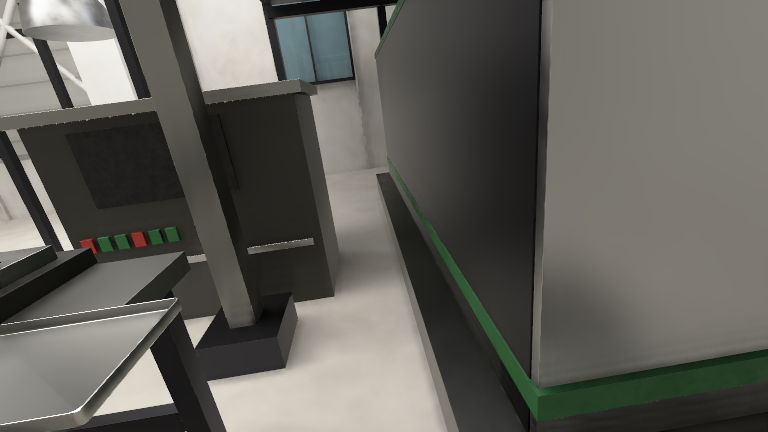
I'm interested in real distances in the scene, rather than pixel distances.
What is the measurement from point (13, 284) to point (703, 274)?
1.52 metres

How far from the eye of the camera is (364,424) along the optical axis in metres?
1.23

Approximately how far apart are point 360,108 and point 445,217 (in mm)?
4380

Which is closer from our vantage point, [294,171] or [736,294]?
[736,294]

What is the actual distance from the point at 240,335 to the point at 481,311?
1.10 meters

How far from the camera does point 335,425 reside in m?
1.24

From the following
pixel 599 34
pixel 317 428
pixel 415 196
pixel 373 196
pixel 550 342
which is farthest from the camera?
pixel 373 196

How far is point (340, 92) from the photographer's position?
535.6 centimetres

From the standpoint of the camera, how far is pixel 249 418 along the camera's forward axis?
1317mm

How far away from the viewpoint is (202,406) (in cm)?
100.8

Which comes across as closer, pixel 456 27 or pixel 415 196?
pixel 456 27

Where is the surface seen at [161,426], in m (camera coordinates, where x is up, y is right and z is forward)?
(-0.650, -0.687, 1.026)

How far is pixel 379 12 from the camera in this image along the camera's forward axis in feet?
13.29

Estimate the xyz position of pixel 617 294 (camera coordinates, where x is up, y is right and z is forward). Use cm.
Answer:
(-16.7, 49.8, 70.9)

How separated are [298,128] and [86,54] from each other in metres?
3.98

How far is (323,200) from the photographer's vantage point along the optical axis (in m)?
2.23

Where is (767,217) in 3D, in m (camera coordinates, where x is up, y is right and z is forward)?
(-0.003, 0.784, 0.680)

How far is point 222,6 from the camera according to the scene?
4839 millimetres

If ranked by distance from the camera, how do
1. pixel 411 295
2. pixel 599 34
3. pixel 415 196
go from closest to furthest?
pixel 599 34, pixel 411 295, pixel 415 196

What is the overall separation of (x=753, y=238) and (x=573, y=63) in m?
0.57

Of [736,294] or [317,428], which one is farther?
[317,428]

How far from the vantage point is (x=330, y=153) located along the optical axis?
5.65 m

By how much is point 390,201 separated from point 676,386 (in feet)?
7.97
